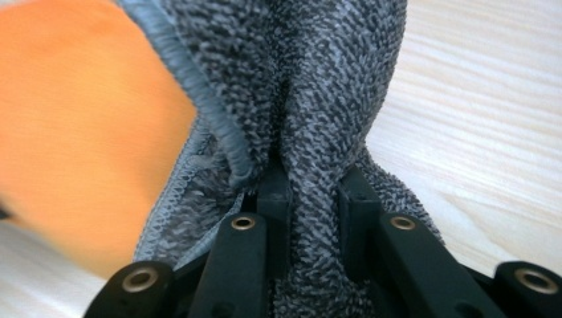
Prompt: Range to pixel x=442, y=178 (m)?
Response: 0.182

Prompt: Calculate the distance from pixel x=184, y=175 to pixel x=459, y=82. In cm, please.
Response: 20.9

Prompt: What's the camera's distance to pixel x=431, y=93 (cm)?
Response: 20.5

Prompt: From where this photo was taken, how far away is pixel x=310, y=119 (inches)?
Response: 3.1

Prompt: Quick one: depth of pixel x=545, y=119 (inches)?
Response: 7.7

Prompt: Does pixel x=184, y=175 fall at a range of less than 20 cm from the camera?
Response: yep

